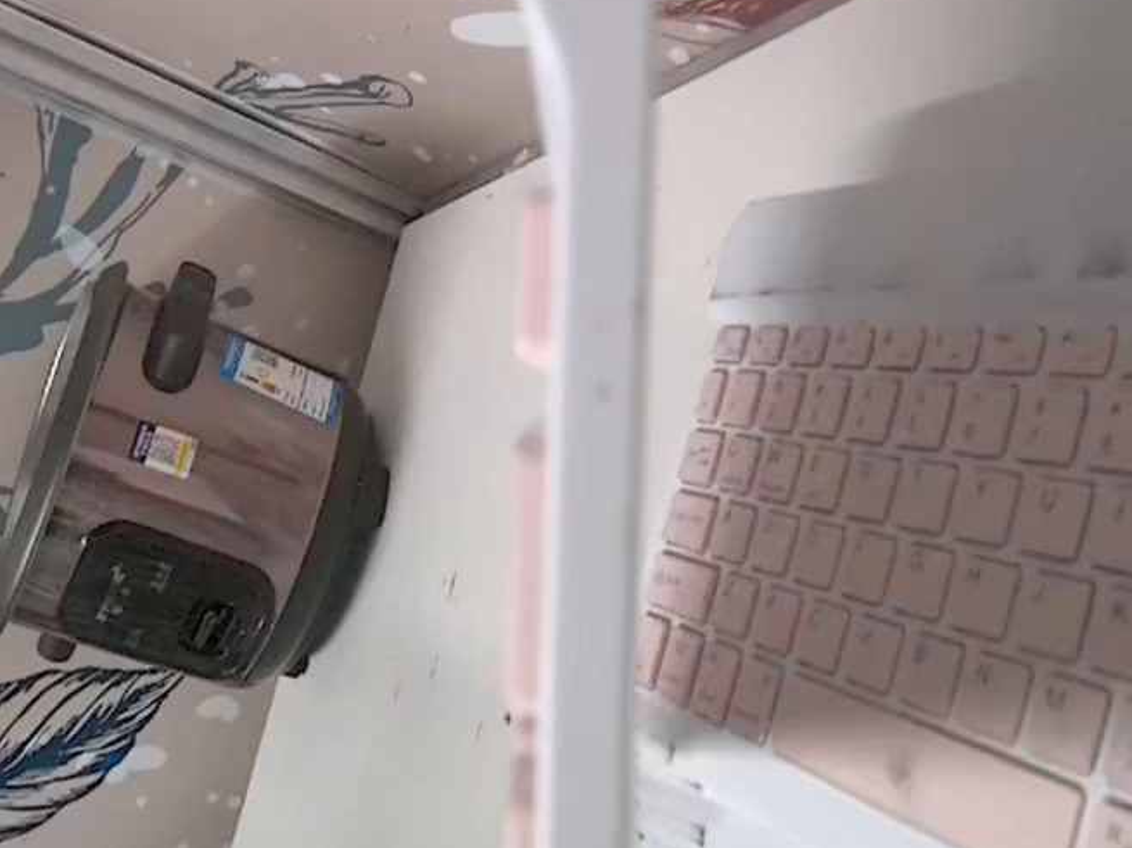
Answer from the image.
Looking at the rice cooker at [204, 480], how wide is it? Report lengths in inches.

7 inches

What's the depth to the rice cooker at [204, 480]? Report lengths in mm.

601 millimeters

